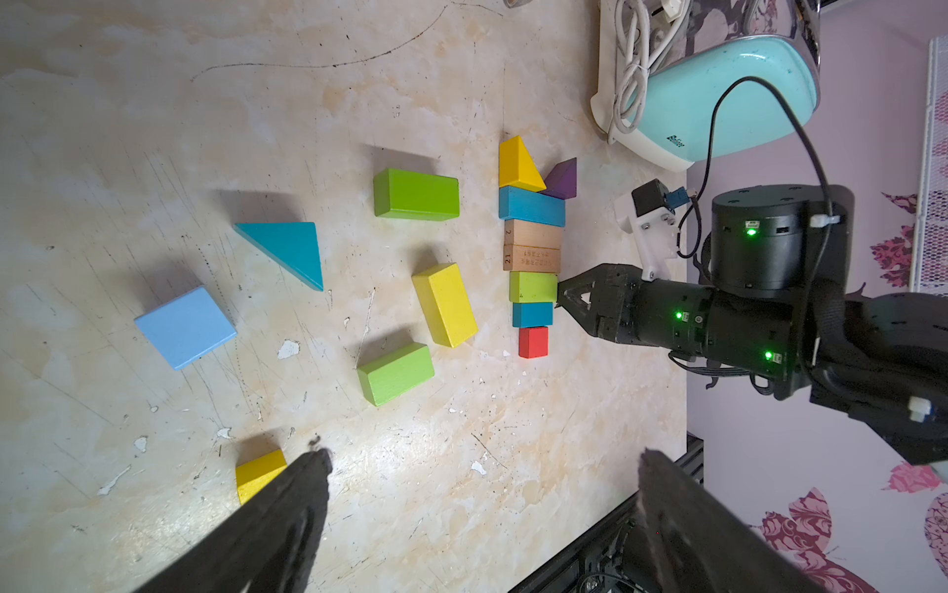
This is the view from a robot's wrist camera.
Q: When handing tools across in bottom-to-top image order, which of the red cube at pixel (534, 336) or the dark green block at pixel (416, 196) passes over last?
A: the dark green block
Q: Suppose the picture were reflected as in a mirror. Where would the dark green block at pixel (416, 196) sit relative to the gripper, right or left?
A: right
